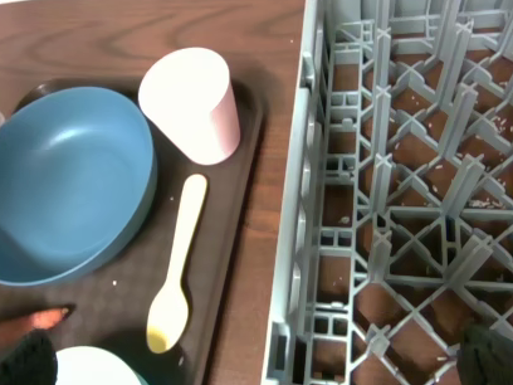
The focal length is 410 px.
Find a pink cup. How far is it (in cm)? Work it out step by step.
Pixel: (186, 101)
Opposite edges: (159, 61), (238, 140)
Size in the image = sqrt((238 - 159)^2 + (140 - 61)^2) = 112 px
Actual size ≈ 9.5 cm
Distance = focal length * actual size / size in the image = 410 * 9.5 / 112 = 34.8 cm
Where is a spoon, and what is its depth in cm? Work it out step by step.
Pixel: (167, 320)
Opposite edges: (158, 352), (206, 177)
Size in the image = sqrt((206 - 158)^2 + (352 - 177)^2) = 181 px
Actual size ≈ 15.7 cm
Distance = focal length * actual size / size in the image = 410 * 15.7 / 181 = 35.6 cm
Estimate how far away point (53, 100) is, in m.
0.42
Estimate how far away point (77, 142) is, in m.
0.43
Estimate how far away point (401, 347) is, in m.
0.29
